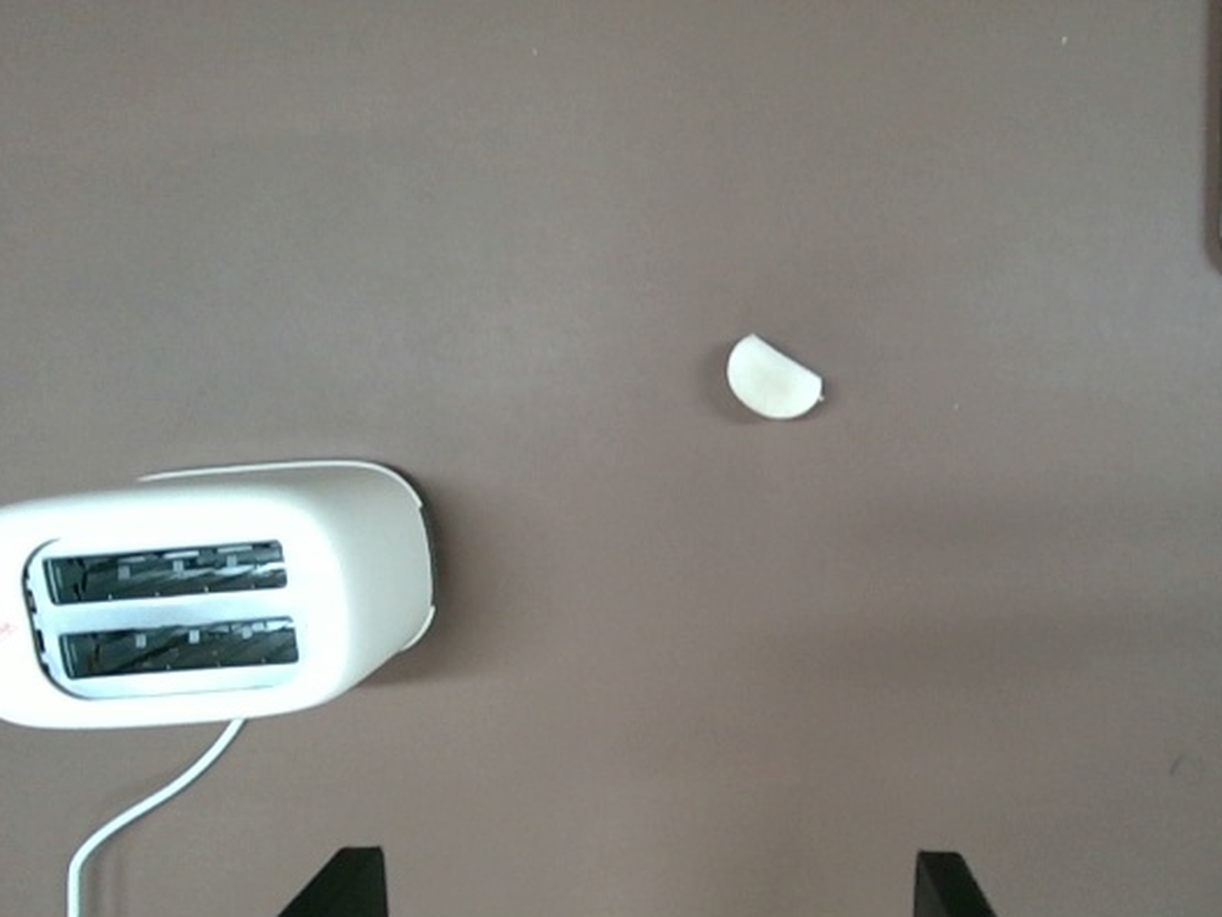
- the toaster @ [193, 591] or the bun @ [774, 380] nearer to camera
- the toaster
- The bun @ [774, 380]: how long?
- about 6.5 centimeters
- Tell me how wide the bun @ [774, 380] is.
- about 4.4 centimeters
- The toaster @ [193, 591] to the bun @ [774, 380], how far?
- about 36.6 centimeters
